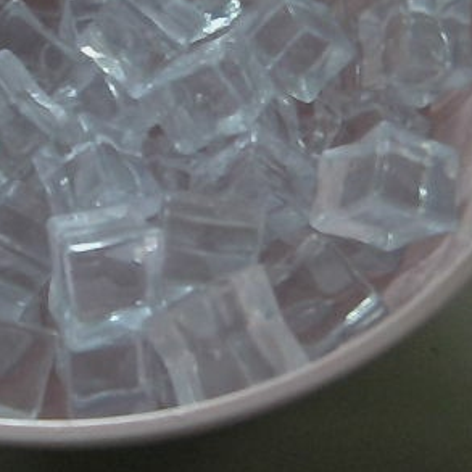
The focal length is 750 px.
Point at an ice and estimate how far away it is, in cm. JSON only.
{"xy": [379, 213], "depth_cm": 15.8}
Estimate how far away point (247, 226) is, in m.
0.166
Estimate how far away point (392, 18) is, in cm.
19.5
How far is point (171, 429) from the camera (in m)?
0.122
